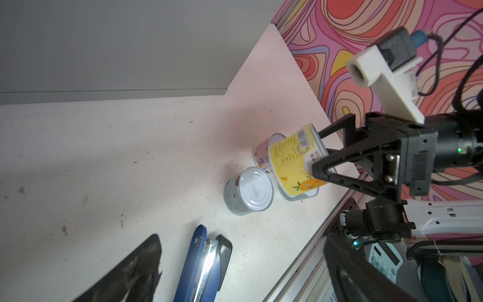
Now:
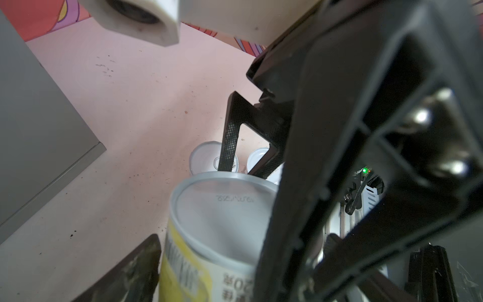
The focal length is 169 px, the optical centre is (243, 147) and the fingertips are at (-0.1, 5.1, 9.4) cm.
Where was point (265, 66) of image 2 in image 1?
[375, 119]
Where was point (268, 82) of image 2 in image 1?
[370, 124]
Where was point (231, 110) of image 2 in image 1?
[342, 121]
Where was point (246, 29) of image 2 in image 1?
[384, 102]
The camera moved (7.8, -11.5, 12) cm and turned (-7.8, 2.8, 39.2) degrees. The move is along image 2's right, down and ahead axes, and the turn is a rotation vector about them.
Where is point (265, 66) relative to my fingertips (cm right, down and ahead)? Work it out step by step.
Same point in image 1: (375, 119)
Lens distortion: small, but non-square pixels can throw off triangulation
Depth by eye: about 7.9 cm
Right of the camera: about 1.0 cm
Down from the camera: about -3.6 cm
From the fingertips = (right, down, depth) - fingertips = (1.0, -3.6, 7.9) - (-0.1, 5.1, 9.4) = (1.1, -8.7, -1.5) cm
Between the fingers? no
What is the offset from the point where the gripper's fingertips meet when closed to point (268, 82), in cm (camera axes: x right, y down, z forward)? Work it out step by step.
Same point in image 1: (370, 124)
Lens distortion: small
Corrected for the turn = (370, 124) rotated by (7.8, -2.8, -39.2) degrees = (314, 27)
Disparity in y = 27 - 82 = -55 px
Pixels from centre = 27 - 147 = -120 px
Depth = (focal length * move down - pixels from centre * move ahead) / disparity = (169 * (-11.5) - (-120) * 12) / (-55) = (-1943.5 - (-1440)) / (-55) = -503.5 / (-55) = 9.2 cm
Right of the camera: about 1.3 cm
Down from the camera: about -3.3 cm
From the fingertips = (right, down, depth) - fingertips = (1.3, -3.3, 9.2) - (-0.1, 5.1, 9.4) = (1.4, -8.4, -0.2) cm
Between the fingers? no
